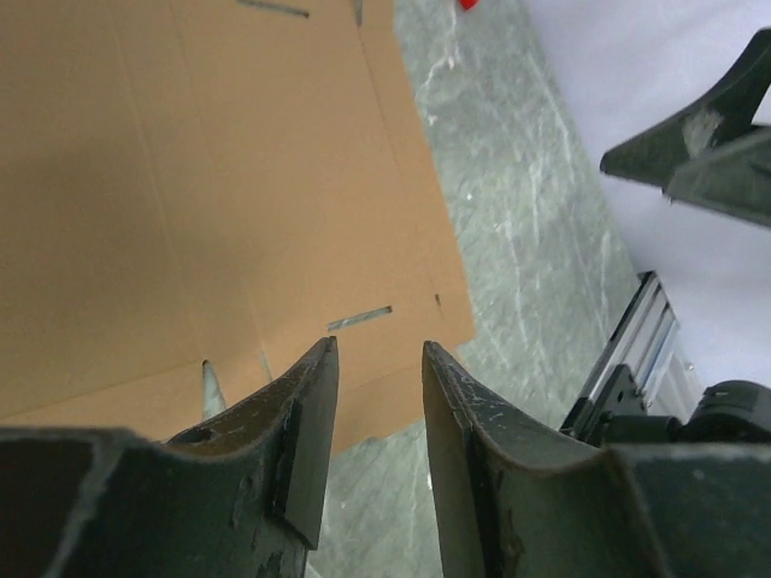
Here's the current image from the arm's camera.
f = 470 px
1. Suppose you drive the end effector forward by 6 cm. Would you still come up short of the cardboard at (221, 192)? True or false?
true
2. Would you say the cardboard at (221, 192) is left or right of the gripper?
From what I can see, left.
